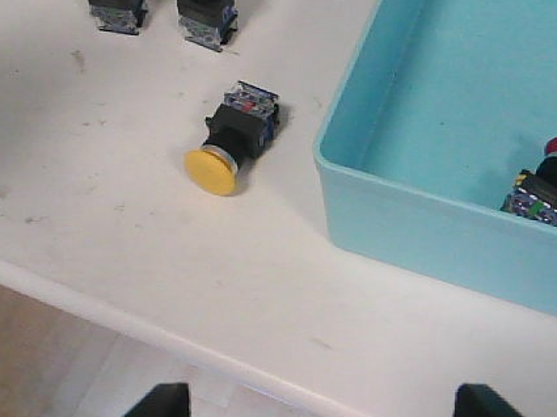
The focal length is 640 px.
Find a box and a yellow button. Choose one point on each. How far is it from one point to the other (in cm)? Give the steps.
Box: at (471, 70), depth: about 49.2 cm
Yellow button: at (211, 172), depth: about 42.5 cm
Gap across the image: about 20.6 cm
Depth gap = 49.2 - 42.5 = 6.7 cm
Straight-line distance = sqrt(gap across the image^2 + depth gap^2) = sqrt(20.6^2 + 6.7^2) = 21.7 cm
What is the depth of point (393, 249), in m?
0.40
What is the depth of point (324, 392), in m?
0.39
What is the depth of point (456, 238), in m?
0.36
